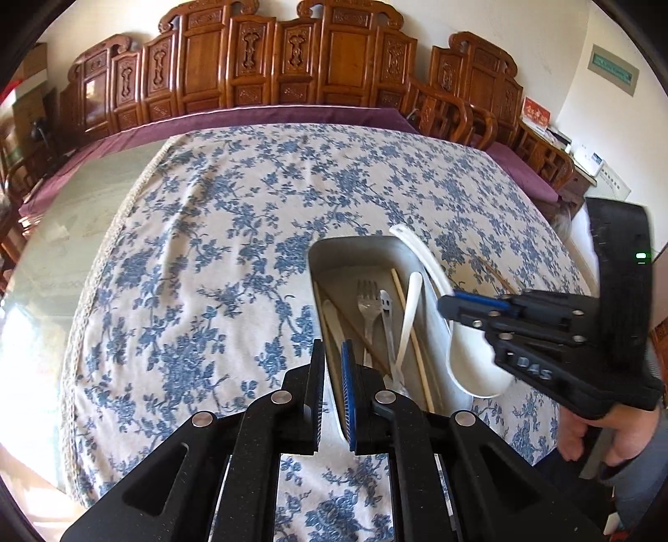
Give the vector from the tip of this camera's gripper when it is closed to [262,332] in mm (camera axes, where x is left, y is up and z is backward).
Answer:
(73, -16, -126)

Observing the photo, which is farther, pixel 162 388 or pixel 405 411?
pixel 162 388

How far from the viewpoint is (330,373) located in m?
0.236

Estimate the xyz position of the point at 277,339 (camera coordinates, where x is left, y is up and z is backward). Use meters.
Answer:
(0.057, -0.057, -0.254)

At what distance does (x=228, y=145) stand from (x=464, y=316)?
1.809 ft

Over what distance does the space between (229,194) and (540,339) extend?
1.417 feet

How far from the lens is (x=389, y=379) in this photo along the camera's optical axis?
242 mm

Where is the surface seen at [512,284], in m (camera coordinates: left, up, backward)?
(-0.291, -0.002, -0.344)

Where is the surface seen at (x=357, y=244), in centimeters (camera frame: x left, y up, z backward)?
(-2.6, 4.4, -28.5)

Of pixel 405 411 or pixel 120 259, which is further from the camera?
pixel 120 259

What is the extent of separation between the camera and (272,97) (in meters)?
0.972

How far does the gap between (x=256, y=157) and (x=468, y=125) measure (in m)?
0.719

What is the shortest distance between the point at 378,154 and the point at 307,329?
17.36 inches

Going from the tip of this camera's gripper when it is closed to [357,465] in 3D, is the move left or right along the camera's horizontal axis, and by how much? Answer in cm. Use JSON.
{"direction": "right", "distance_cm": 2.2}

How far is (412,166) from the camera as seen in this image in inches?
19.95

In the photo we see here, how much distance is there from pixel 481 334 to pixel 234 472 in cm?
19.3

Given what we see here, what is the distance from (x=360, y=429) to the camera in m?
0.070

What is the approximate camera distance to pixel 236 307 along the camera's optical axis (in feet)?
0.878

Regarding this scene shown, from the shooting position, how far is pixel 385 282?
310 mm

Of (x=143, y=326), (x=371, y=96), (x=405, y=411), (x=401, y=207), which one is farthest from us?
(x=371, y=96)

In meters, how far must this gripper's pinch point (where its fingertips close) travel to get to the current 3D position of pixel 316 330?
0.136

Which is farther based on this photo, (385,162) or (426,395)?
(385,162)

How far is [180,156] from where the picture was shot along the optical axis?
42.8 centimetres

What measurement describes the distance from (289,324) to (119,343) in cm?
21.2

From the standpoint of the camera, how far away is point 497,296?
324mm

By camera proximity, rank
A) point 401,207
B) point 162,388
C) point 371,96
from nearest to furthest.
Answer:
point 162,388
point 401,207
point 371,96

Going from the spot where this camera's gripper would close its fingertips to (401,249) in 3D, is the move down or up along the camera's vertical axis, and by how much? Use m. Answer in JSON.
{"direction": "up", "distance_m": 0.075}
